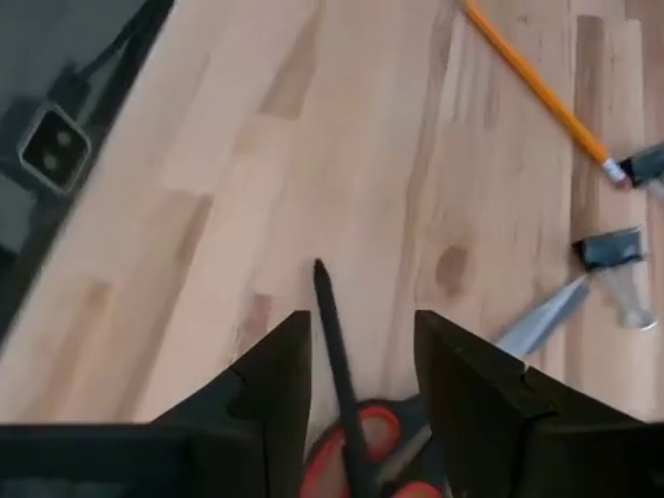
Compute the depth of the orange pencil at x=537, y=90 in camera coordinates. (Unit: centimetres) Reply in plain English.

About 30.4cm.

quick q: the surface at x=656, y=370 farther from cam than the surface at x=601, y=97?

no

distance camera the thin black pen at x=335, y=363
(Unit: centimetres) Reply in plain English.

23.9cm, roughly.

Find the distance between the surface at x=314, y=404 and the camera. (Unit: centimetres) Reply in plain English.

I'd estimate 23.7cm.

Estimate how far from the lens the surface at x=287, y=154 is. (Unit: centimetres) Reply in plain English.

It's roughly 29.8cm from the lens.

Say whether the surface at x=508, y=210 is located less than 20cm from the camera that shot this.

no

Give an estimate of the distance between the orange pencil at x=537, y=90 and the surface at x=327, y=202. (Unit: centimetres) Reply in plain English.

16.4cm or so.

